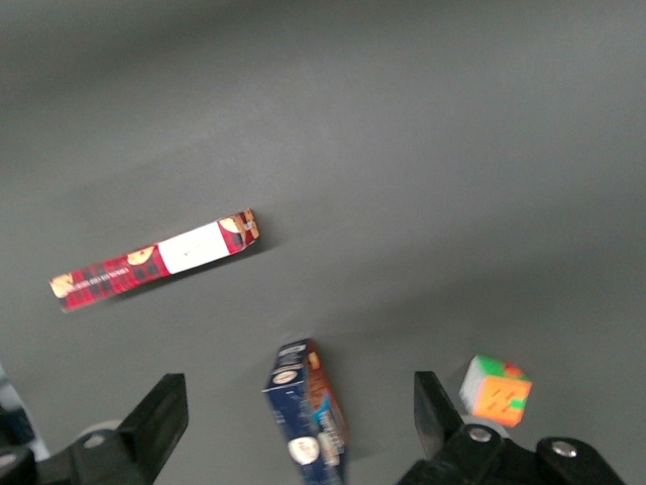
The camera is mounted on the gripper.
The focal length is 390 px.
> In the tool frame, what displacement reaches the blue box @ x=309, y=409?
0.005 metres left, then 0.171 metres down, then 0.247 metres forward
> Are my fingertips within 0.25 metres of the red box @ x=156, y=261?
Nope
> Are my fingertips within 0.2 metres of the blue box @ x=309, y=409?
Nope
